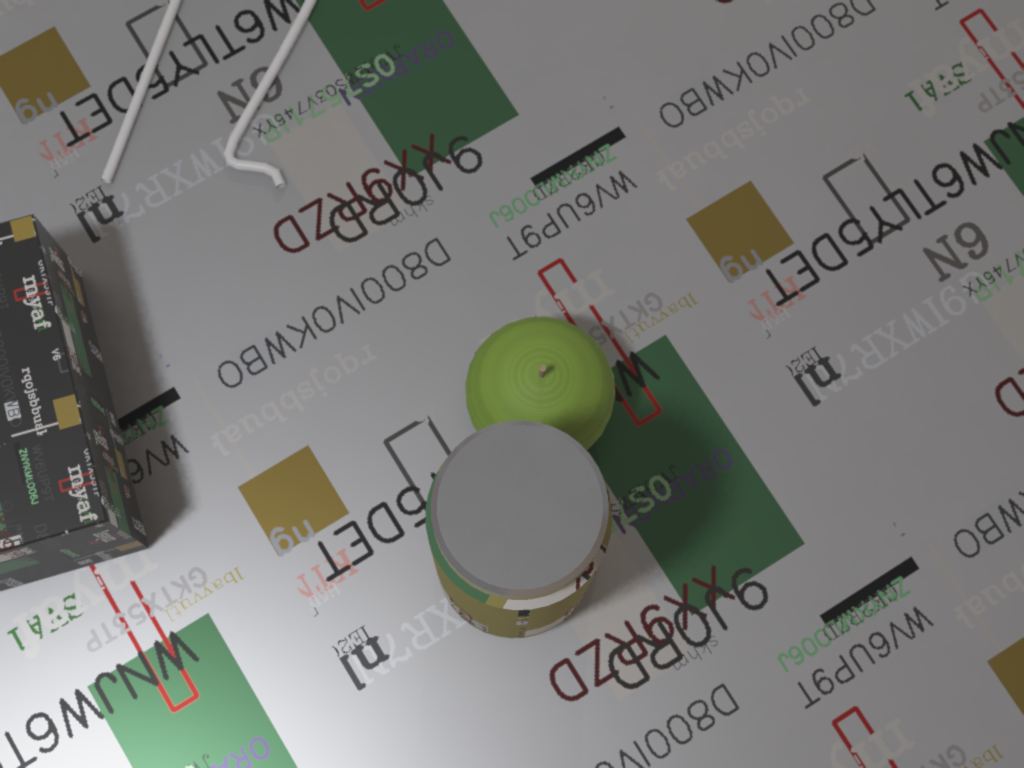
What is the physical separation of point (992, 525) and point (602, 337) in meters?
0.177

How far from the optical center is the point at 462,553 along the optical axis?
0.522 metres

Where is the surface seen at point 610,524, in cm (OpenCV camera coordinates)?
(3.3, 4.7, 54.5)

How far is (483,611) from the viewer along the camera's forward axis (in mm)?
567

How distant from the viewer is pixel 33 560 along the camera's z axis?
0.618 m

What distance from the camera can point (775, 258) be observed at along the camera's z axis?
69.4 cm

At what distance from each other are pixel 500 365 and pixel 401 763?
0.162 m

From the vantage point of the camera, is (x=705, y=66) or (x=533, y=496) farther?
(x=705, y=66)

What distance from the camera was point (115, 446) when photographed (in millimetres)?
651

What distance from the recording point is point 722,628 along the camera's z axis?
65.8 centimetres

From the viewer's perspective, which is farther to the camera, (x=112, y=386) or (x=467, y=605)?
(x=112, y=386)

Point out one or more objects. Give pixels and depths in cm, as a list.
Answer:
- jar (517, 527): 52.4 cm

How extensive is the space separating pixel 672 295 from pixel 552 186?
70 mm

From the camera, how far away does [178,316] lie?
68.5 cm

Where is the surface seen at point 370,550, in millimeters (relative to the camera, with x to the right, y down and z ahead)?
(-57, 68, 663)

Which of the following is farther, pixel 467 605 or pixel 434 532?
pixel 467 605

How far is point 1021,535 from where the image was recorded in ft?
2.191

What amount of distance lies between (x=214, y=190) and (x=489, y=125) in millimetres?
121
